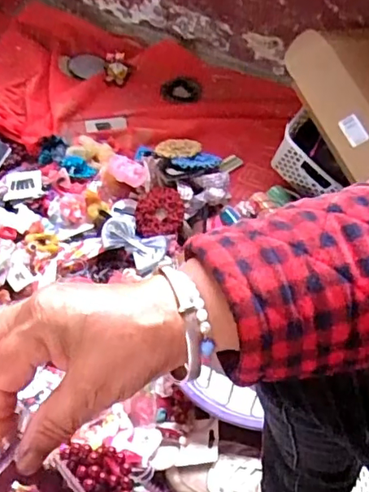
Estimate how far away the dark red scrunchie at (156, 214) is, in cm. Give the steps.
Edge pixels: (159, 186), (159, 235)
True size ≈ 9.1 cm
Size in the image = 235 − 186 = 49 px
Focal length ≈ 540 px
Depth = focal length × true size ÷ size in the image = 540 × 9.1 ÷ 49 = 100.3 cm
